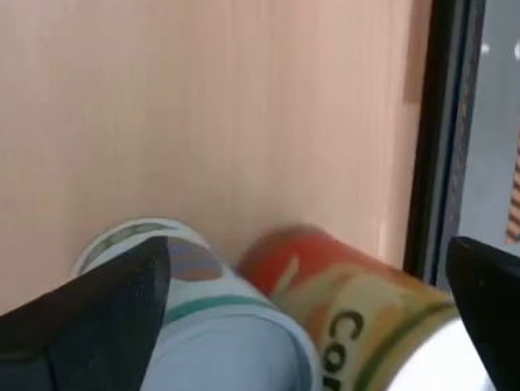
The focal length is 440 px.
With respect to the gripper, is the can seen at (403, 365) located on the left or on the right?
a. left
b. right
b. right
